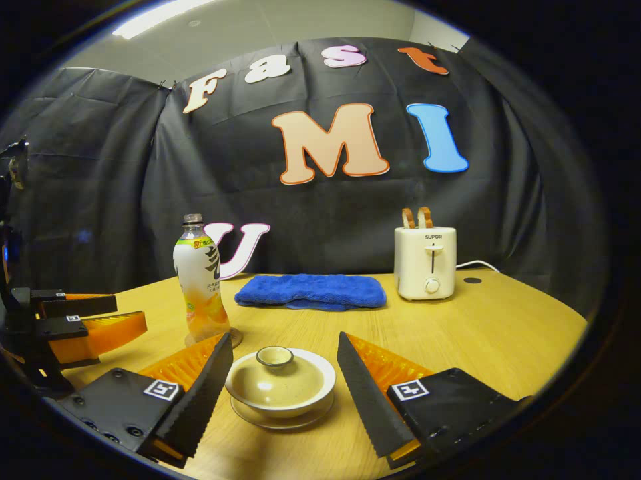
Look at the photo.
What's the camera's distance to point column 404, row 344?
I'd estimate 26.2 centimetres.

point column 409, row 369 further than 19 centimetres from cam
no

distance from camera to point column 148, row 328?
I'd estimate 27.3 centimetres.

